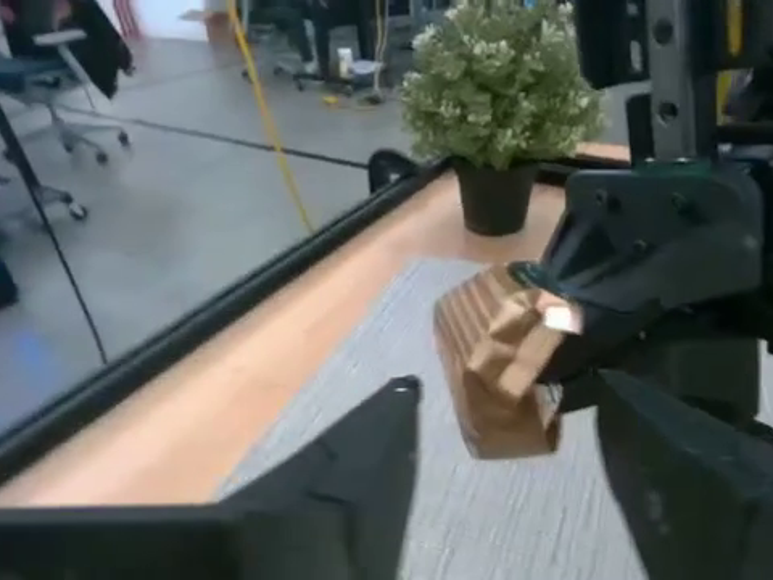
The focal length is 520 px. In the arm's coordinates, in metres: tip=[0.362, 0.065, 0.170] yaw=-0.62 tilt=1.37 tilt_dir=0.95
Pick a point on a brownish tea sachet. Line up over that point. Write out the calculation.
Brownish tea sachet: pixel (498, 374)
Going straight down, the gripper lands at: (499, 429)
Error right in the image ≈ 0.000 m
Error up in the image ≈ 0.009 m
Image right, in the arm's axes = (cos(yaw), sin(yaw)) = (cos(-0.62), sin(-0.62)) = (0.814, -0.581)
Image up, in the arm's axes = (-sin(yaw), cos(yaw)) = (0.581, 0.814)
Move = error right × image right + error up × image up = 0.000 × (0.814, -0.581) + 0.009 × (0.581, 0.814) = (0.005, 0.007) m
Target = tip + move = (0.362, 0.065) + (0.005, 0.007) = (0.367, 0.072) m
Length of the move = √(0.005² + 0.007²) = 0.009 m
Lined up to begin with (within 0.02 m)? 0.009 < 0.02, so yes
